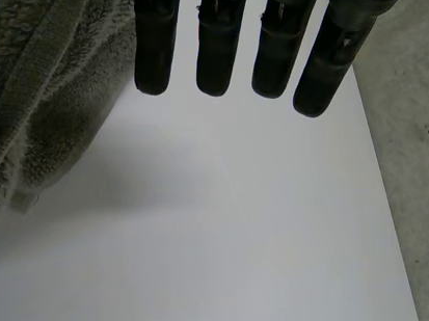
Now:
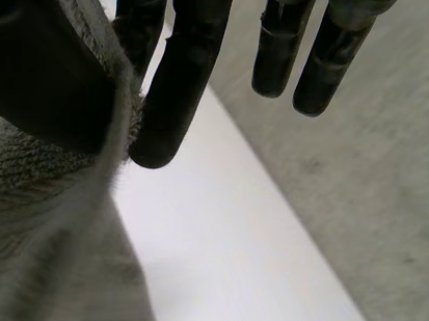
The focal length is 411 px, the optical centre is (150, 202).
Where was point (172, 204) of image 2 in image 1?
[266, 139]
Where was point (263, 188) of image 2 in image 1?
[359, 142]
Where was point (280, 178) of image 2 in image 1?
[381, 135]
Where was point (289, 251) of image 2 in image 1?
[364, 217]
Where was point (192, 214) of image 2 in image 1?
[282, 155]
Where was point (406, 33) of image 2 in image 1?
out of view
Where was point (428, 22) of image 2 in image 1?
out of view
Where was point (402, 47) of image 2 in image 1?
out of view
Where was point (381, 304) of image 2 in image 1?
out of view
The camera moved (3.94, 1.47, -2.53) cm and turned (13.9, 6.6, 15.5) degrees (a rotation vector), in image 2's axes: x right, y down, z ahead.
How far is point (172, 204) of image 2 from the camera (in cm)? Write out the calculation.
In image 1: (266, 139)
Lens distortion: small
Corrected for the turn = (266, 139) rotated by (-13.9, -6.6, -15.5) degrees = (208, 217)
Shift in x = 208 − 172 = 36 px
Pixels from centre = 208 − 150 = 58 px
Depth = (focal length × move right − pixels from centre × move ahead) ÷ shift = (411 × 3.94 − 58 × (-2.53)) ÷ 36 = (1619.34 − (-146.74)) ÷ 36 = 1766.08 ÷ 36 = 49.1 cm
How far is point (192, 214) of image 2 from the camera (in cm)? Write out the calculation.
In image 1: (282, 155)
Lens distortion: small
Corrected for the turn = (282, 155) rotated by (-13.9, -6.6, -15.5) degrees = (228, 228)
Shift in x = 228 − 192 = 36 px
Pixels from centre = 228 − 150 = 78 px
Depth = (focal length × move right − pixels from centre × move ahead) ÷ shift = (411 × 3.94 − 78 × (-2.53)) ÷ 36 = (1619.34 − (-197.34)) ÷ 36 = 1816.68 ÷ 36 = 50.5 cm
